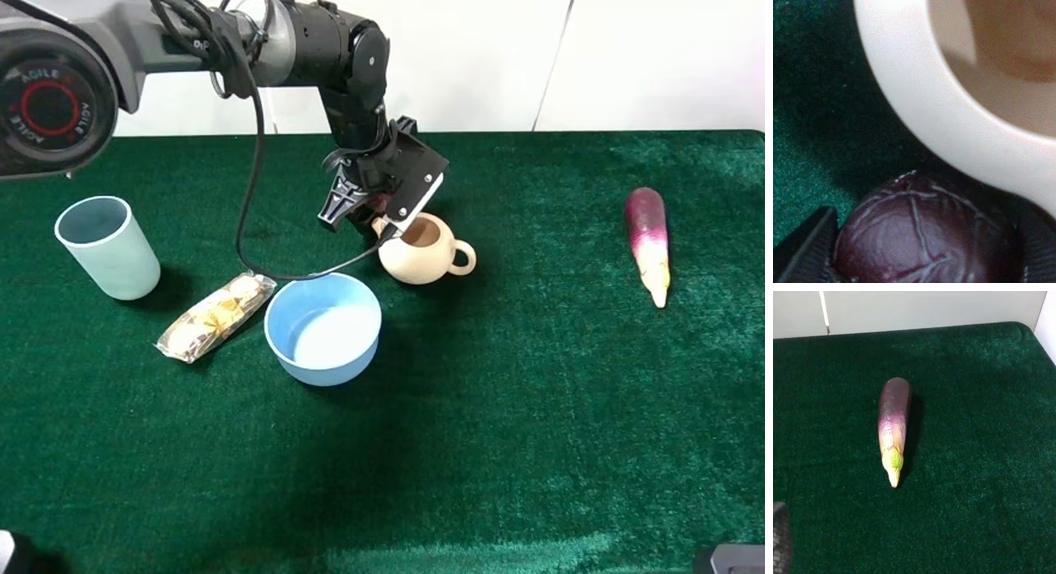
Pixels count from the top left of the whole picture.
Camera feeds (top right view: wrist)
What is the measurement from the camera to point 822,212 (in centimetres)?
10.5

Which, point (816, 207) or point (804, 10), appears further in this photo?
point (816, 207)

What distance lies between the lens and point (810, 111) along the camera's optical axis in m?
0.15

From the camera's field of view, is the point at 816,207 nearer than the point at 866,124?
No

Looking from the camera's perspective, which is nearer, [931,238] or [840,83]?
[931,238]

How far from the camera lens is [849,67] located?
136 millimetres

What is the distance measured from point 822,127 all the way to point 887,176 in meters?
0.03

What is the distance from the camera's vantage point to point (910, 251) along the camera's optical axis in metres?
0.09

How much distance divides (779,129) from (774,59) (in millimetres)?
30

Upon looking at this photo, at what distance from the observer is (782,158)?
15.8 centimetres

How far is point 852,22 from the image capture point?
0.13m

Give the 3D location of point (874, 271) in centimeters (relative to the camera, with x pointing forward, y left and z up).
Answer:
(9.1, 1.0, -3.3)

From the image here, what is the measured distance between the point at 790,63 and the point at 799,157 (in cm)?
4.1

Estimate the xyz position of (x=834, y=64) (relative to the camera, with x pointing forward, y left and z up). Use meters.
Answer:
(0.137, 0.031, 0.029)

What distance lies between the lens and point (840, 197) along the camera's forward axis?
0.16 meters

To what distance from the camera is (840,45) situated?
5.26 inches

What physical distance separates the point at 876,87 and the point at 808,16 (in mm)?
35
